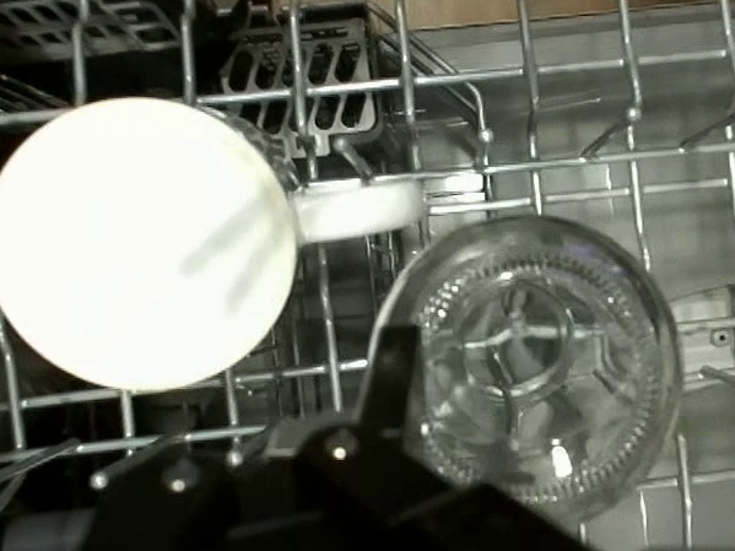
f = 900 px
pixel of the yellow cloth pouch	not in view
